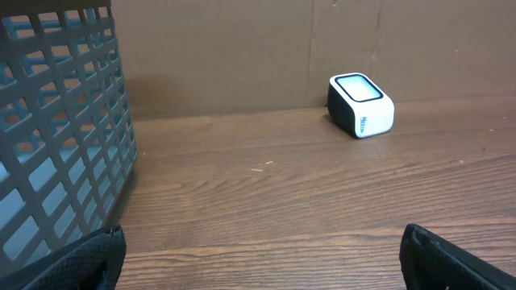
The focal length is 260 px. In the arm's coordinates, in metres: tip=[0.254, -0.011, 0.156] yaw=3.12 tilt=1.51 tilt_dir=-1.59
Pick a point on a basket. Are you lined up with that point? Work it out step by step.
Basket: pixel (60, 89)
Going straight down, the gripper lands: below the picture
Gap right in the picture ≈ -0.157 m
Gap up in the picture ≈ 0.135 m
Picture right, in the arm's axes = (cos(yaw), sin(yaw)) = (cos(3.12), sin(3.12)) = (-1.000, 0.022)
Picture up, in the arm's axes = (-sin(yaw), cos(yaw)) = (-0.022, -1.000)
Move = gap right × picture right + gap up × picture up = -0.157 × (-1.000, 0.022) + 0.135 × (-0.022, -1.000) = (0.154, -0.138) m
New position = tip + move = (0.254, -0.011) + (0.154, -0.138) = (0.408, -0.149) m
Distance to move = √(0.154² + (-0.138)²) = 0.207 m
Lined up (within 0.02 m)? 0.207 ≥ 0.02, so no
